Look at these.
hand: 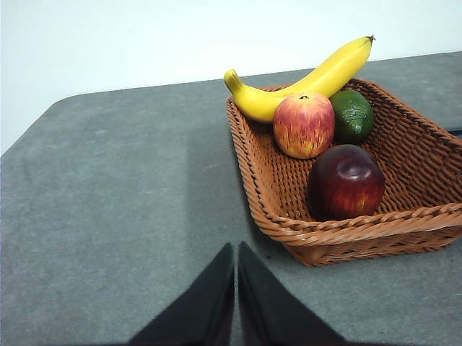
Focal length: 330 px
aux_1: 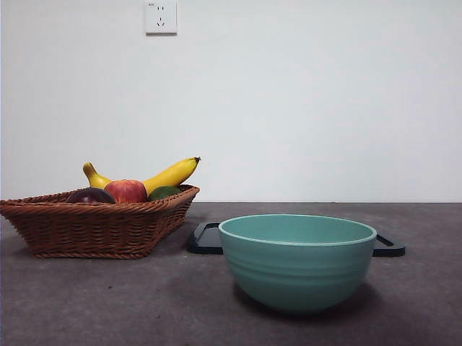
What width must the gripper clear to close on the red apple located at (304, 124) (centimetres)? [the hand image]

The physical width of the red apple located at (304, 124) comes out to 6.6cm.

